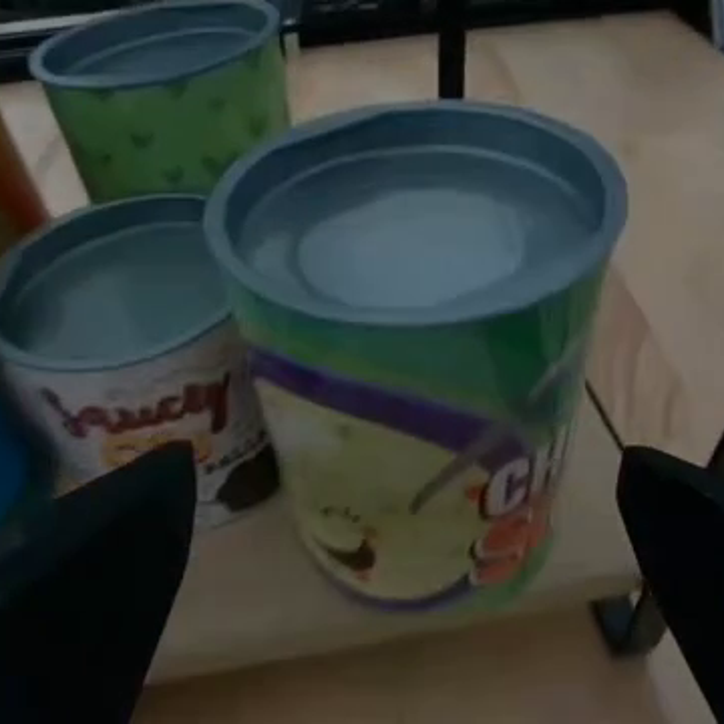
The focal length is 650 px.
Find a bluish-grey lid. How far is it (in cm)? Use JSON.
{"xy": [165, 41], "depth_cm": 18.1}
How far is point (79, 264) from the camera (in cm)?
15.6
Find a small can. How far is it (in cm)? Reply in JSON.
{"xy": [103, 324], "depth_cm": 14.2}
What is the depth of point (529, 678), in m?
0.174
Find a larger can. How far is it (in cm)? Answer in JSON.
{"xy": [415, 222], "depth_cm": 12.1}
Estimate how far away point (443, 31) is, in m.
0.249
